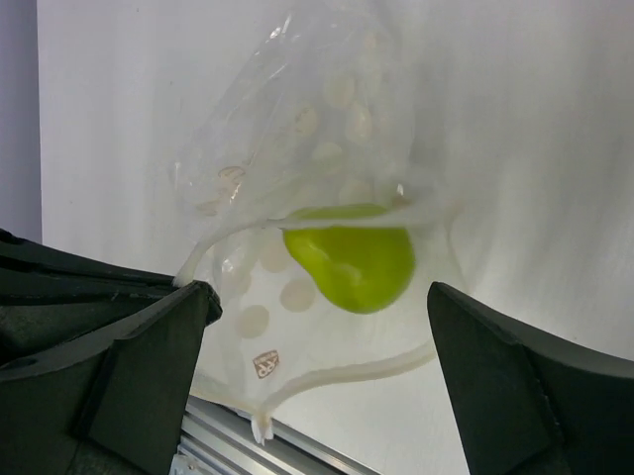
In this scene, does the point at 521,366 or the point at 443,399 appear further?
the point at 443,399

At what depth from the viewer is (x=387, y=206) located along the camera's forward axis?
0.32m

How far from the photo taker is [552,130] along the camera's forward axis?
0.25 metres

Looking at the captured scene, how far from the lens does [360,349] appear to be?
0.35 m

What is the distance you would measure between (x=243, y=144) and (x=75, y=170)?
0.34m

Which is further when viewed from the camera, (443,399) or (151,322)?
(443,399)

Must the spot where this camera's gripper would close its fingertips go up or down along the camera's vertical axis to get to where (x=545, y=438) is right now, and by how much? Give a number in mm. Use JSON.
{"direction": "down", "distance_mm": 18}

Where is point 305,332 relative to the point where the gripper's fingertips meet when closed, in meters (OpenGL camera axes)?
(-0.013, -0.068, -0.226)

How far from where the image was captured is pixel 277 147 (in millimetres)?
367

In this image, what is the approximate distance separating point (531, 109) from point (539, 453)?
246 mm

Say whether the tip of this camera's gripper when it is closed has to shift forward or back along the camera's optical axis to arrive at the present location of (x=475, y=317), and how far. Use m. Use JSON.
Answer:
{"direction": "back", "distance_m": 0.043}

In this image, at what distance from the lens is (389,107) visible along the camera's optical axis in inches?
12.18

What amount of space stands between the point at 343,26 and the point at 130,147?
0.32 m

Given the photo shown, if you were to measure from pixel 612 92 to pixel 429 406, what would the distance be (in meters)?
0.26

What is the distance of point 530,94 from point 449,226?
10.4 centimetres

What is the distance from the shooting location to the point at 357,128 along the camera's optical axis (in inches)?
12.81

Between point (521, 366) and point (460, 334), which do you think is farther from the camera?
point (460, 334)

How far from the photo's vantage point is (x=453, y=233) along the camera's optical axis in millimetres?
294

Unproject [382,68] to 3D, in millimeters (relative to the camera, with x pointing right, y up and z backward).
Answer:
(50, 139, -309)

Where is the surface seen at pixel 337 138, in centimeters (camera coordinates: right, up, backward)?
(1.4, 8.9, -33.4)

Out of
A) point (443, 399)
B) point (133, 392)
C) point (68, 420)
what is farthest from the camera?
point (443, 399)

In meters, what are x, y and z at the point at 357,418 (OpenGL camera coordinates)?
(0.033, -0.163, -0.357)

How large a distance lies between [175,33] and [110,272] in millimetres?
378

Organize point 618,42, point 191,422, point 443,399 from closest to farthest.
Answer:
point 618,42
point 443,399
point 191,422

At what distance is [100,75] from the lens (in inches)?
20.15

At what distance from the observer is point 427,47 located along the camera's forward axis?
0.950 ft

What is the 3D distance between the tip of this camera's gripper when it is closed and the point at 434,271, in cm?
18.0
